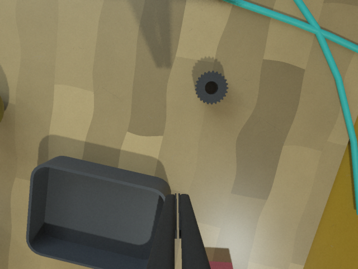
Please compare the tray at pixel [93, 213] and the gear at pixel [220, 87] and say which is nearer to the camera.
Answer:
gear
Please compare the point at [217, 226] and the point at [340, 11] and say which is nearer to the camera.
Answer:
point at [340, 11]
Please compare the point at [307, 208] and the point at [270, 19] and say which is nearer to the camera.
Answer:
point at [270, 19]
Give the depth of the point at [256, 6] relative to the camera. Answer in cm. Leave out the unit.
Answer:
19.7
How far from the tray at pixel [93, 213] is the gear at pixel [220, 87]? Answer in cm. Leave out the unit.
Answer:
18.5
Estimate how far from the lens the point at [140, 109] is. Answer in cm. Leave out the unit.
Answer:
22.8
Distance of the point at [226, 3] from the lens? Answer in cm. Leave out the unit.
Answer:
20.3
